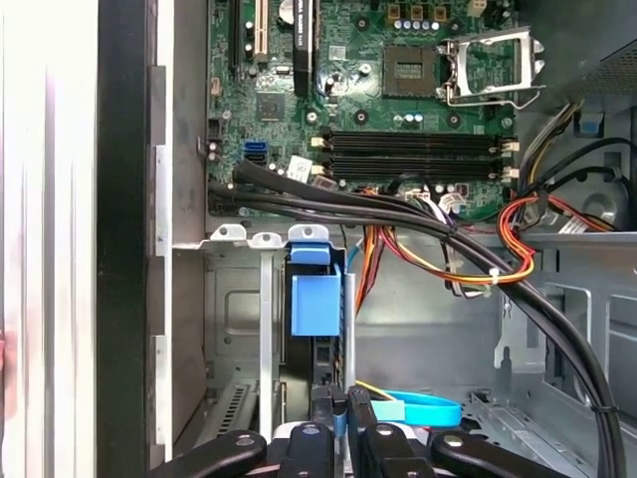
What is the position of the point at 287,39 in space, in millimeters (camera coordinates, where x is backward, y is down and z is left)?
(-309, -161, 25)

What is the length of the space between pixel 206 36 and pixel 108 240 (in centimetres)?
22.6

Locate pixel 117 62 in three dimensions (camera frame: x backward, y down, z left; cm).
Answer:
(-15.0, -7.0, 7.8)

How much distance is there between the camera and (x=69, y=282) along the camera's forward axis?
320mm

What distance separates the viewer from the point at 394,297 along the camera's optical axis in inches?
13.11

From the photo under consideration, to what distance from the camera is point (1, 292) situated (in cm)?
31.8

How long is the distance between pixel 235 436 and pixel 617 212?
36.3cm

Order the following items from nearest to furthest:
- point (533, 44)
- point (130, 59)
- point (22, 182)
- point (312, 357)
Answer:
1. point (130, 59)
2. point (312, 357)
3. point (533, 44)
4. point (22, 182)

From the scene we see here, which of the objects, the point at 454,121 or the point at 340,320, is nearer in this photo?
the point at 340,320

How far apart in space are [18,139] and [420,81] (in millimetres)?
328

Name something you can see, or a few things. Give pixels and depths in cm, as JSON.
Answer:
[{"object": "disk", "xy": [317, 312], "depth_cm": 17.1}]

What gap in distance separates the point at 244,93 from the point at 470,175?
19.0 centimetres

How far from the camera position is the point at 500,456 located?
0.326ft

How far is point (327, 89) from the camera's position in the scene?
1.011 feet

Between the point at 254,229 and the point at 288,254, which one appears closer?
the point at 288,254

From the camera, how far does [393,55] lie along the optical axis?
1.023 ft

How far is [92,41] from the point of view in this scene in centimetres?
31.9

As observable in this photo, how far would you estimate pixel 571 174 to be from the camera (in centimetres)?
32.7
